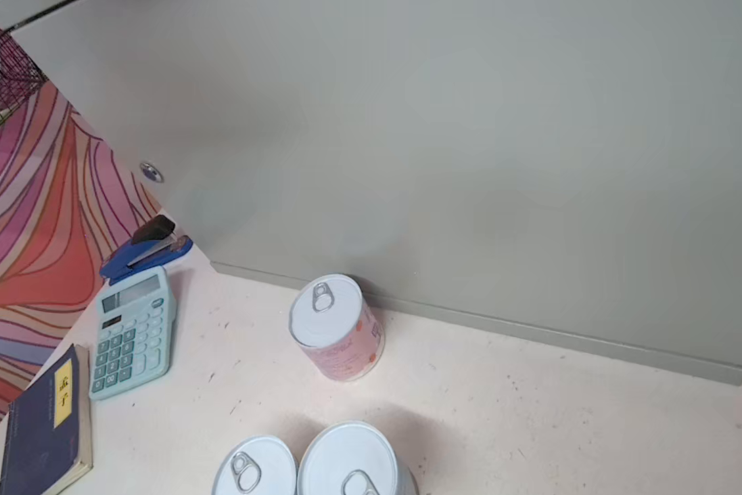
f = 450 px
**What gripper opening do I need for the pink can? No need to be exact.**
About 7cm.

**How long is the pink can? No need to be exact.**
About 9cm.

